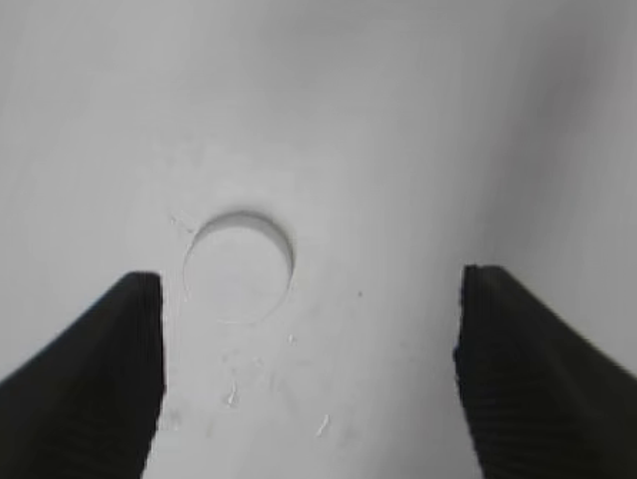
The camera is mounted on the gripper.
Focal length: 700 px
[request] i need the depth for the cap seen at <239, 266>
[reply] about 26 centimetres
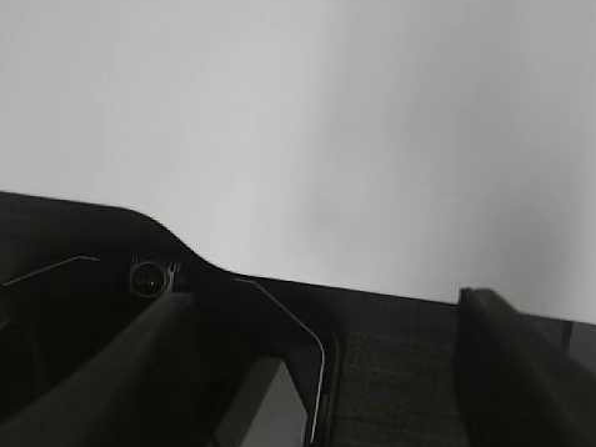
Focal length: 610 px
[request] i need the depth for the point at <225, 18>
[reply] about 30 centimetres
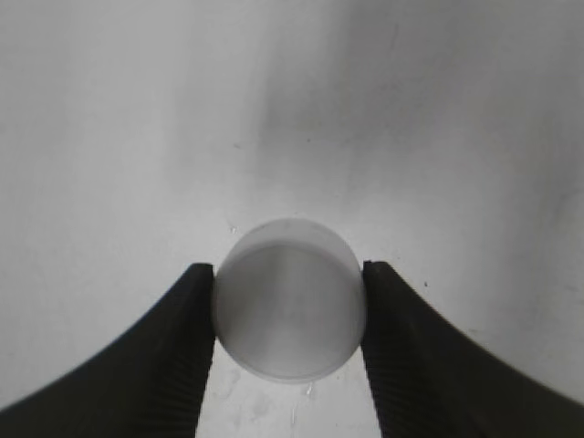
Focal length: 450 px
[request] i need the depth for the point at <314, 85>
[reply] about 15 centimetres
